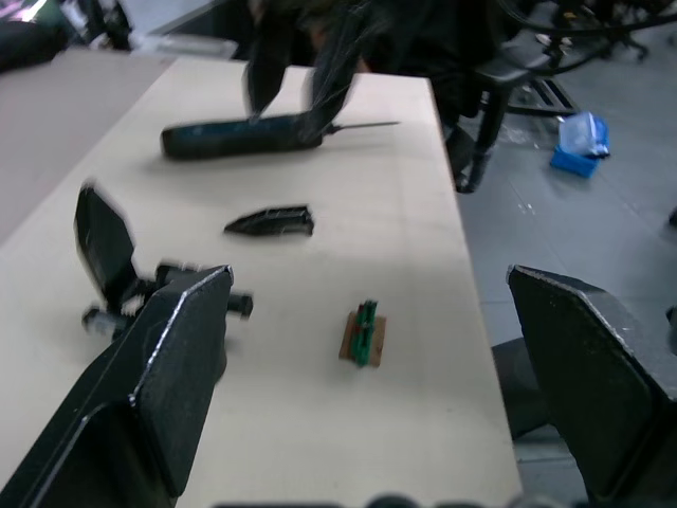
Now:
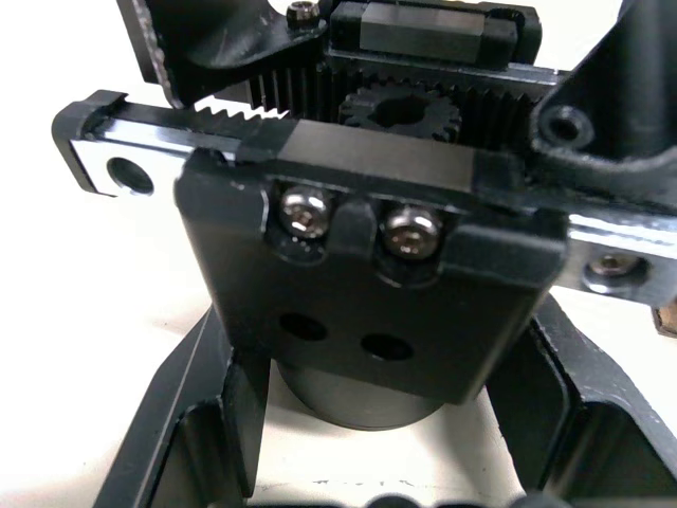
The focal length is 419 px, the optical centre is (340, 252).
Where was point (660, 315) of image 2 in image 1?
[342, 350]
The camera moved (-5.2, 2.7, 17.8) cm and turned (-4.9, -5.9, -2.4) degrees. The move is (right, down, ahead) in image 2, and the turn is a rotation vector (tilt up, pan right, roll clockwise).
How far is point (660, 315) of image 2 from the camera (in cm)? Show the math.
In image 1: (342, 350)
Lens distortion: small
Without the rotation = (342, 350) rotated by (4.9, 5.9, 2.4) degrees = (382, 314)
Disparity in x = 382 − 660 = -278 px
Pixels from centre = 382 − 340 = 42 px
Depth = (focal length × move right − pixels from centre × move ahead) / disparity = (419 × (-5.2) − 42 × 17.8) / (-278) = (-2178.8 − 747.6) / (-278) = -2926.4 / (-278) = 10.5 cm
